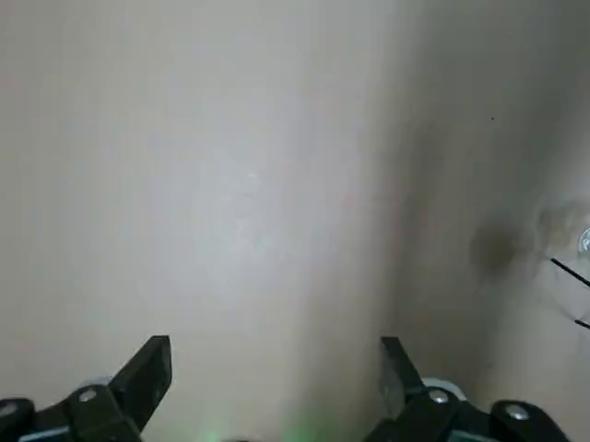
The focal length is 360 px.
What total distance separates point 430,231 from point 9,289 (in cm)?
73.0

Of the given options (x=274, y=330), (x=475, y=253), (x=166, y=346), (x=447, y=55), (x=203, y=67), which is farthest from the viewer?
(x=274, y=330)

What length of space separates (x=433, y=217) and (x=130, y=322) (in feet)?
1.777

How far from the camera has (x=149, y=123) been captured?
53.4 cm

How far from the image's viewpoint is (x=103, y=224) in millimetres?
585

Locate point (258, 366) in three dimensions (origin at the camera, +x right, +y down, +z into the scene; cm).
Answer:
(-6.7, 24.8, 63.2)

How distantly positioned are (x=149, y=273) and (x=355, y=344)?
36.7cm

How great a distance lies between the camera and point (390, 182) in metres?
0.527

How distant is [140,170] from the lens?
555mm

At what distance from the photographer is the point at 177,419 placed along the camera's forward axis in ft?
2.236

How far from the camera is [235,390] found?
65.1cm

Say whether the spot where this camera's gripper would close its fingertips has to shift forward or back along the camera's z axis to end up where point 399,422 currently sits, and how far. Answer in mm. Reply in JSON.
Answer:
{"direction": "back", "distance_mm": 74}

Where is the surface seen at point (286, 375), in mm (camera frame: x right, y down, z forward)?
(-18, 265, 633)

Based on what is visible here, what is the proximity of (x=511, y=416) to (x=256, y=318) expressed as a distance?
0.544m

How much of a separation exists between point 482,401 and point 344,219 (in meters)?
0.406

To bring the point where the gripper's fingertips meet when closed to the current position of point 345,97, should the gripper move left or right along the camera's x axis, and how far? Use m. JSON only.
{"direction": "right", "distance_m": 0.077}

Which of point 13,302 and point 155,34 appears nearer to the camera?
point 155,34

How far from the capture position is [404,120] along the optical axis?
502 mm

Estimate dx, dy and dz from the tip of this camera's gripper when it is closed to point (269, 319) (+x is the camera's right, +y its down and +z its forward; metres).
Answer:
(-0.037, 0.109, 0.450)

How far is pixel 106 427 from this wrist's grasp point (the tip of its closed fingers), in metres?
0.085

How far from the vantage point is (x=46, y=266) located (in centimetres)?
61.6

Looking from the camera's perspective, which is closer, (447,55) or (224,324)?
(447,55)

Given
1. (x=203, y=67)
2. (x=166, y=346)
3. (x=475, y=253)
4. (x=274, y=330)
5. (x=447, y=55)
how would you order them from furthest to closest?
(x=274, y=330), (x=475, y=253), (x=203, y=67), (x=447, y=55), (x=166, y=346)

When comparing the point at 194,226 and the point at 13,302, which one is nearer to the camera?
the point at 194,226

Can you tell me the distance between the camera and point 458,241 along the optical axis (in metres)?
0.541

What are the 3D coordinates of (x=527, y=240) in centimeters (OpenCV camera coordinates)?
(34.7, 2.2, 53.2)

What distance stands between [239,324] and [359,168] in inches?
13.00
